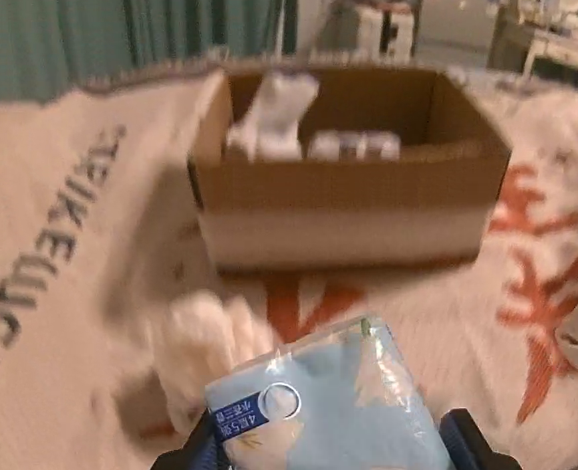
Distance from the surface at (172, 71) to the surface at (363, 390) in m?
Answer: about 0.659 m
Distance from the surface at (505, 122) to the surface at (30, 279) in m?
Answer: about 0.539 m
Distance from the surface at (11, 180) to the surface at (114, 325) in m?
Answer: about 0.224 m
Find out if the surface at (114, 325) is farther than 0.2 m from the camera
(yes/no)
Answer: yes
